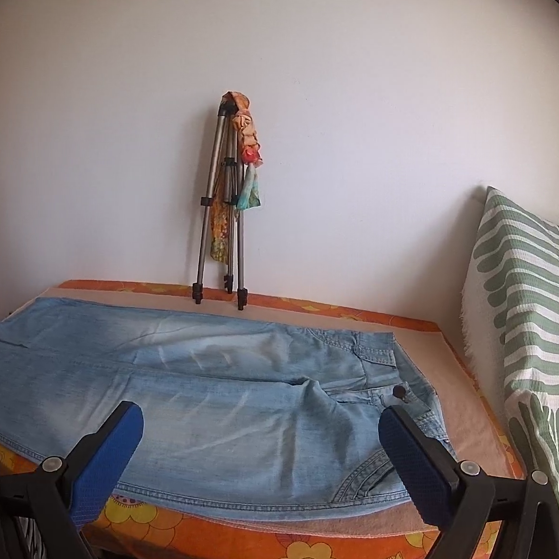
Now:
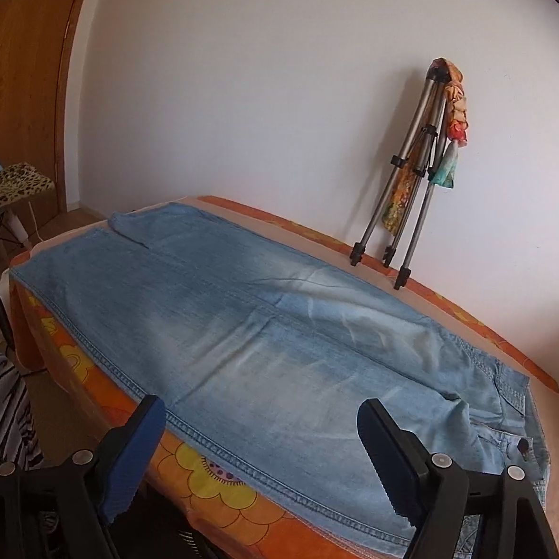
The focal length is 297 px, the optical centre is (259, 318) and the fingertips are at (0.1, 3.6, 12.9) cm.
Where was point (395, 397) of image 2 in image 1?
[249, 399]
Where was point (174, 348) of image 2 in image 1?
[66, 422]
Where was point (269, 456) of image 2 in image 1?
[155, 477]
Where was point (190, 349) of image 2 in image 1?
[78, 419]
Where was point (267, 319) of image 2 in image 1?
[128, 376]
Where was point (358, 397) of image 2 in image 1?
[215, 411]
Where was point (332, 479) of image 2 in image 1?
[210, 479]
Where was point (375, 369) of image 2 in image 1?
[222, 384]
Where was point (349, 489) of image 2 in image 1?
[228, 482]
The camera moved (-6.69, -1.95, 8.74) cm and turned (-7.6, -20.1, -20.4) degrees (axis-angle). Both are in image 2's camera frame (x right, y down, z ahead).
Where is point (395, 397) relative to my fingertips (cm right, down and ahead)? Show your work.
Same point in image 1: (249, 399)
Lens distortion: too large to triangulate
Depth ≈ 31.7 cm
Right of the camera ≈ 16.2 cm
Down from the camera ≈ 9.4 cm
Offset = (right, down, depth) - fingertips = (16.2, 9.4, 31.7) - (0.1, 3.6, 12.9) = (16.1, 5.8, 18.8) cm
Between the fingers? no
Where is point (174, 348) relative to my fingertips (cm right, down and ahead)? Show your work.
Same point in image 1: (66, 422)
Lens distortion: too large to triangulate
Depth ≈ 32.7 cm
Right of the camera ≈ -9.6 cm
Down from the camera ≈ 3.4 cm
Offset = (right, down, depth) - fingertips = (-9.6, 3.4, 32.7) - (0.1, 3.6, 12.9) = (-9.7, -0.2, 19.8) cm
Between the fingers? no
